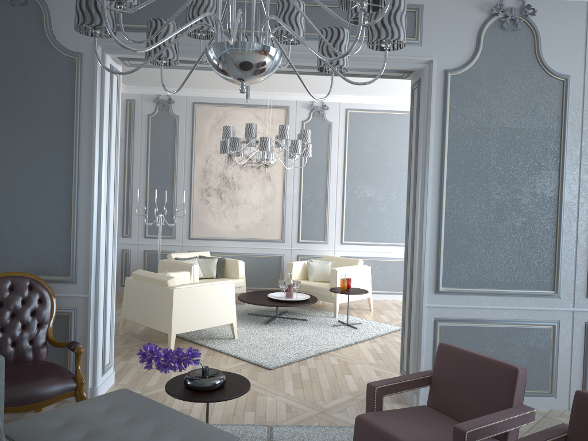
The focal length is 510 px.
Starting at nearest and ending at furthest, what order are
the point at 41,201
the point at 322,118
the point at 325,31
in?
the point at 325,31 → the point at 41,201 → the point at 322,118

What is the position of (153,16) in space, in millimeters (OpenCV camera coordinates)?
(-882, -1222, 3187)

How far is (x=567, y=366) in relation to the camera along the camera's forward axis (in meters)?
3.33

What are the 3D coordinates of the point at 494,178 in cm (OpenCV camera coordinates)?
(130, -21, 329)

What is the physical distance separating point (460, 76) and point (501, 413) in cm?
208

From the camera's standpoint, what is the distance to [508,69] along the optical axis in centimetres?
328

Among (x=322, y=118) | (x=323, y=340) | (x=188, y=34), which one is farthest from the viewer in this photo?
(x=322, y=118)

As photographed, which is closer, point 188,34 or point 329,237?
point 188,34

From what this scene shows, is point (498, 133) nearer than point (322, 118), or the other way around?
point (498, 133)

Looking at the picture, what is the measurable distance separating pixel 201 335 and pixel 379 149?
356 centimetres

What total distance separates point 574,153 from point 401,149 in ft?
12.0

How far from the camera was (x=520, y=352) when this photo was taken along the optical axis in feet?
10.9

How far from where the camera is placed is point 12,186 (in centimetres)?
318

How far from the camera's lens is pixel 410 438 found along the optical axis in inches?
81.2

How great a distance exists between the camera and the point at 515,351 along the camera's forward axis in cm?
332

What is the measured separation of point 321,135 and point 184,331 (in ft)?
11.6

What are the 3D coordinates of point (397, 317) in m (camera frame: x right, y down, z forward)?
(1.19, 1.23, 5.89)

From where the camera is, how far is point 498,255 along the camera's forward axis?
130 inches

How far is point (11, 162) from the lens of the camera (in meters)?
3.17

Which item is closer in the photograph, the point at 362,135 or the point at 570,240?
the point at 570,240

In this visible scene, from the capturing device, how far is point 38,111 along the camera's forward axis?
125 inches

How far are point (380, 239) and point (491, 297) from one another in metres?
3.64

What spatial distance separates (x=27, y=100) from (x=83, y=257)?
1038mm
